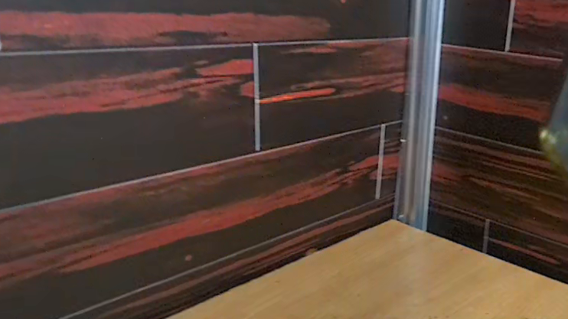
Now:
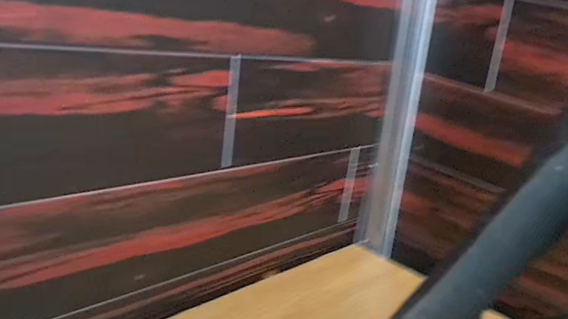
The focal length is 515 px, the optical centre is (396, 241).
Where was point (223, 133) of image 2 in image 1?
[253, 118]
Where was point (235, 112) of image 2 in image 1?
[260, 98]
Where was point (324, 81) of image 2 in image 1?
[345, 61]
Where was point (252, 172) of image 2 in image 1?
[285, 153]
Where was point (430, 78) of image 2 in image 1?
[449, 47]
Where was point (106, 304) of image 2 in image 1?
[161, 283]
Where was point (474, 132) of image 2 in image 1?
[497, 94]
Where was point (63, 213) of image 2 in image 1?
[114, 201]
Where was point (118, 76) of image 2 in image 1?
[150, 71]
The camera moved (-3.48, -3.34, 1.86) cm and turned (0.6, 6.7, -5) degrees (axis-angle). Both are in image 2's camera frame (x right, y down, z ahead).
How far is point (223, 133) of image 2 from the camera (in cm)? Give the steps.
Match in image 1: (253, 118)
Lens distortion: small, but non-square pixels can throw off triangulation
Estimated depth ≈ 51.9 cm
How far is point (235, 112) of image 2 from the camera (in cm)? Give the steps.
Match in image 1: (260, 98)
Lens distortion: small, but non-square pixels can throw off triangulation
Estimated depth ≈ 52.3 cm
